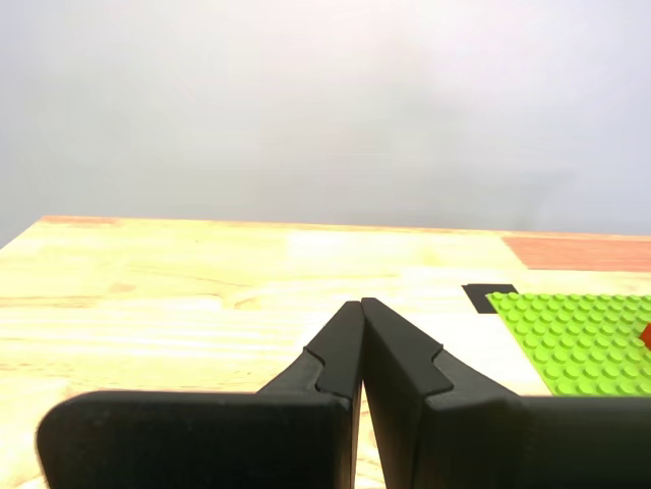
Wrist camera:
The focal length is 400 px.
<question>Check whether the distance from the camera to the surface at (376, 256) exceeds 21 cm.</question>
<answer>Yes.</answer>
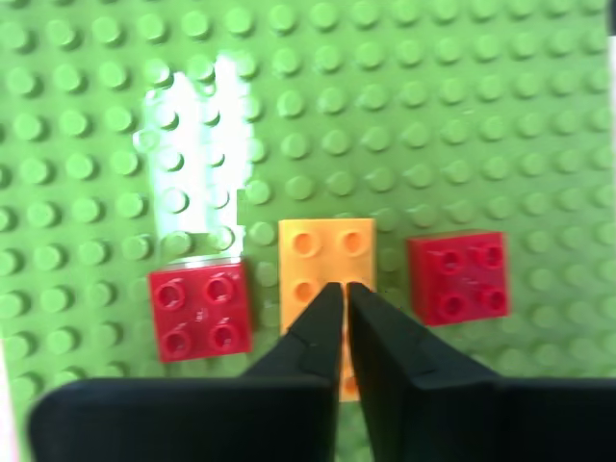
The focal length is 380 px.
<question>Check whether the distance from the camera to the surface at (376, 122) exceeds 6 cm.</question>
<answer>Yes.</answer>
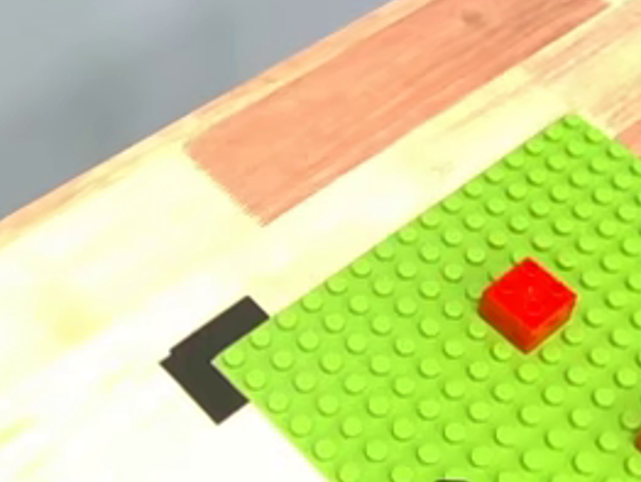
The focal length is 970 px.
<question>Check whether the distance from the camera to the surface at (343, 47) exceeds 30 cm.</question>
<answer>Yes.</answer>
